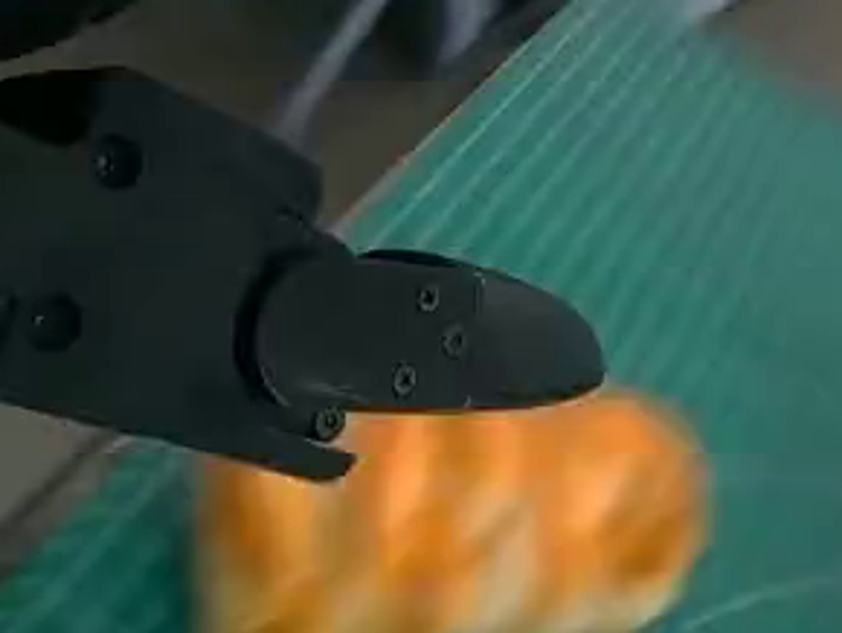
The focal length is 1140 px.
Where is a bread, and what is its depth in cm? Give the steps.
Location: (492, 538)
Opposite edges: (197, 568), (703, 515)
Apparent size = sqrt((703 - 197)**2 + (568 - 515)**2) = 509 px
Actual size ~ 10.6 cm
Distance from the camera = focal length * actual size / apparent size = 1140 * 10.6 / 509 = 23.7 cm
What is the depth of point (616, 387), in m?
0.320
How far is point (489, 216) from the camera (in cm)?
34.5
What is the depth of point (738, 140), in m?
0.416
